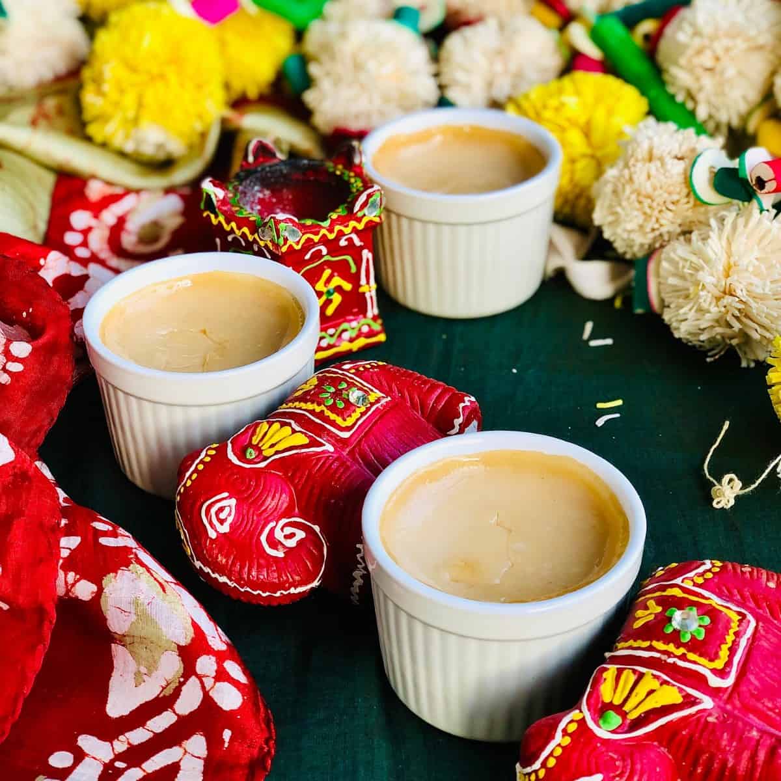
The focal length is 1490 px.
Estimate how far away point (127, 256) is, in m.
0.576
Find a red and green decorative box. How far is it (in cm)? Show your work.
Position in the image: (309, 233)
Edge pixels: (246, 148), (384, 340)
Apparent span = sqrt((384 - 246)^2 + (340 - 148)^2) = 236 px
Real span ≈ 8.4 cm
Depth = focal length * real span / apparent span = 1490 * 8.4 / 236 = 53.0 cm
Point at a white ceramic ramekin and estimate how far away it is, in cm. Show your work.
Position in the image: (489, 637)
Edge pixels: (448, 731), (550, 438)
Apparent span = sqrt((550 - 448)^2 + (731 - 438)^2) = 310 px
Real span ≈ 8.2 cm
Depth = focal length * real span / apparent span = 1490 * 8.2 / 310 = 39.4 cm
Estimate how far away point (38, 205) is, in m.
0.564
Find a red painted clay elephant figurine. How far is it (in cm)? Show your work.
Position in the image: (308, 480)
Edge pixels: (200, 571), (432, 379)
Apparent span = sqrt((432 - 200)^2 + (571 - 379)^2) = 301 px
Real span ≈ 8.7 cm
Depth = focal length * real span / apparent span = 1490 * 8.7 / 301 = 43.1 cm
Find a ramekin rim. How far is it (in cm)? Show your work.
Position in the image: (504, 608)
Edge pixels: (363, 514), (644, 537)
Apparent span = sqrt((644 - 363)^2 + (537 - 514)^2) = 282 px
Real span ≈ 7.5 cm
Depth = focal length * real span / apparent span = 1490 * 7.5 / 282 = 39.6 cm
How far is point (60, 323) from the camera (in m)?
0.469
